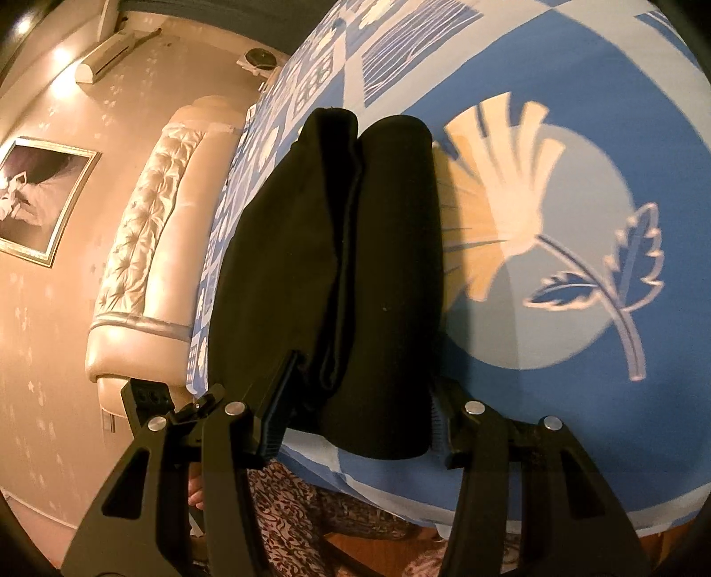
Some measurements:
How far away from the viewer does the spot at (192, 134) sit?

approximately 1315 mm

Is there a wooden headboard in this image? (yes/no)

no

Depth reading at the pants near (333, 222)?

approximately 124 mm

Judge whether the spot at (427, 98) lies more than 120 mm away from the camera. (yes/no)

yes

